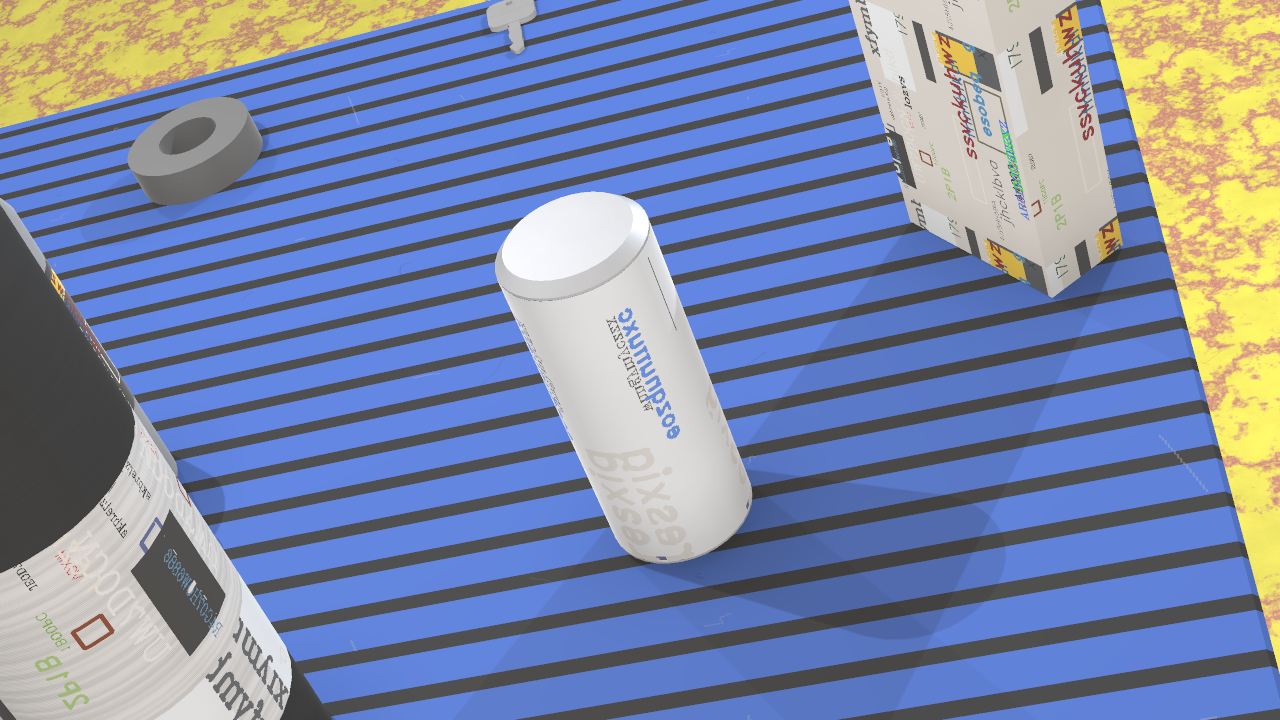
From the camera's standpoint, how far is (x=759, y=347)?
775mm

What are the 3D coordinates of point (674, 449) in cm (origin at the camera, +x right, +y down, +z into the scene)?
(1.2, 3.0, 66.3)

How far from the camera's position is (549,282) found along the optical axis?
2.029ft

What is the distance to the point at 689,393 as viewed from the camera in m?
0.658

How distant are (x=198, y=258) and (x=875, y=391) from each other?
38.2 cm

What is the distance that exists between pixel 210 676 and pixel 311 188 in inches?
15.95

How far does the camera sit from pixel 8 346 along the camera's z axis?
535 millimetres

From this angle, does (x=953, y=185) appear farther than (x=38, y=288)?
Yes

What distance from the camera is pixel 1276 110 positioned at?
6.471 ft

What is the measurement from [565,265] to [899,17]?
178mm

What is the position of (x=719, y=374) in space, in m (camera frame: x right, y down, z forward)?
(0.031, 0.006, 0.771)

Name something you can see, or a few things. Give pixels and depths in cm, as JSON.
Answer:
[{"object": "can", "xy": [625, 374], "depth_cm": 63.9}]

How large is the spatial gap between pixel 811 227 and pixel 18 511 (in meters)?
0.381

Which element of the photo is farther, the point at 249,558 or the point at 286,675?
the point at 249,558

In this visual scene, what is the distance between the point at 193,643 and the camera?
1.990 feet

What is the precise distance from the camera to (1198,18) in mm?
2131

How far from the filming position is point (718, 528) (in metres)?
0.690

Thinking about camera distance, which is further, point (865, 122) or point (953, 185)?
point (865, 122)
